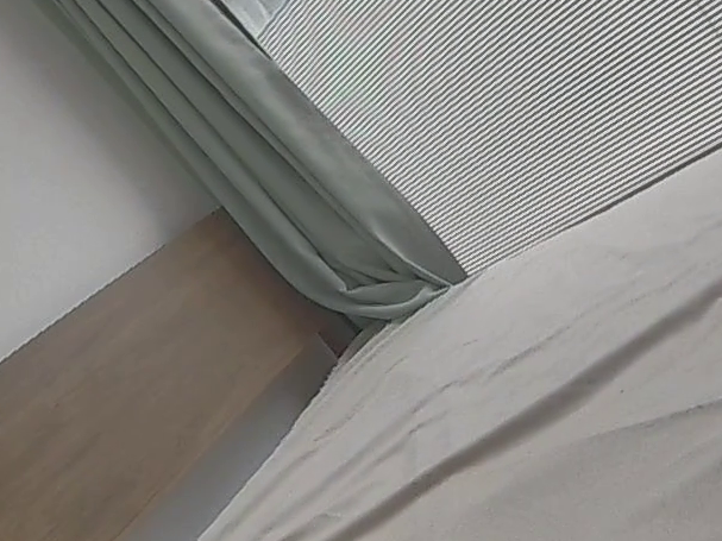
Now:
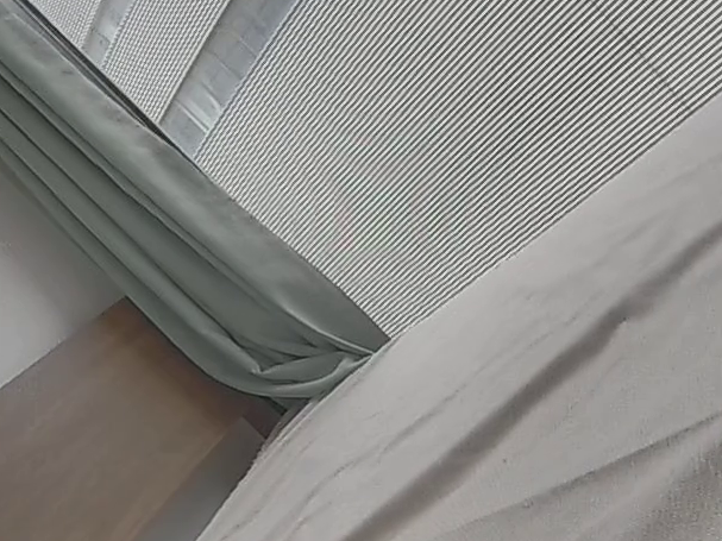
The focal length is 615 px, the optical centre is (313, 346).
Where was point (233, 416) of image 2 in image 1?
[312, 330]
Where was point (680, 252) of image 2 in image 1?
out of view
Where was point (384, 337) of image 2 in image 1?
[463, 271]
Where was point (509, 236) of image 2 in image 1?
[592, 195]
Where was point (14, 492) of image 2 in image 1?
[119, 383]
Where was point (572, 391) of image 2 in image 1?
[676, 345]
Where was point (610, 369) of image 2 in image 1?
[709, 332]
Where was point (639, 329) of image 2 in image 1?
out of view
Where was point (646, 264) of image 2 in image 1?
out of view
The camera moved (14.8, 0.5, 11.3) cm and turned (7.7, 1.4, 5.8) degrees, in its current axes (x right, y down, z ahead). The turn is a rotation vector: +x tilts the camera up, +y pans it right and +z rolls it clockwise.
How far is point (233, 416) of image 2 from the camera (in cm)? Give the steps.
In image 1: (312, 330)
Lens distortion: small
Corrected for the turn = (312, 330) rotated by (-7.7, -1.4, -5.8) degrees = (300, 414)
Shift in x = 300 − 233 = 67 px
Pixels from centre = 300 − 313 = -13 px
Depth = (focal length × move right − pixels from centre × move ahead) ÷ shift = (615 × 14.8 − (-13) × 11.3) ÷ 67 = (9102 − (-146.9)) ÷ 67 = 9248.9 ÷ 67 = 138.0 cm
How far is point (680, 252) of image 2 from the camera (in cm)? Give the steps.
In image 1: out of view, so can't triangulate
Depth ≈ 45.6 cm
